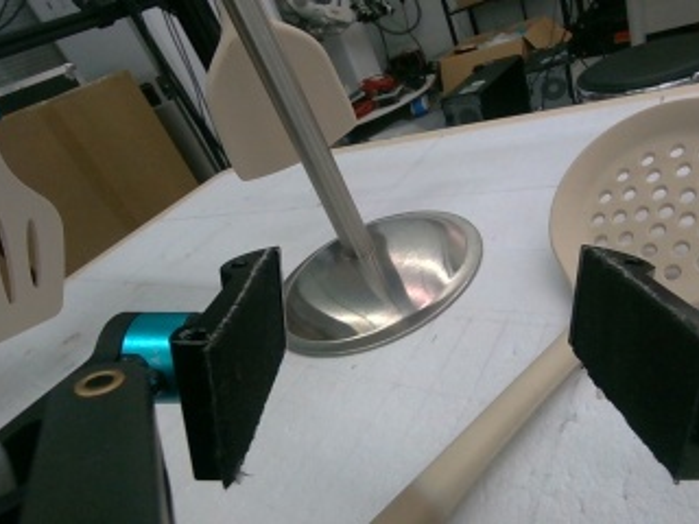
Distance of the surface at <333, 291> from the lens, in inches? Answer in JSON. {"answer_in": 11.9}
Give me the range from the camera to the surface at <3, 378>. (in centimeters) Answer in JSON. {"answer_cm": 42.4}
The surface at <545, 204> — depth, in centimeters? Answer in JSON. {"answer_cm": 29.4}
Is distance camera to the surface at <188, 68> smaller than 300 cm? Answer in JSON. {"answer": true}
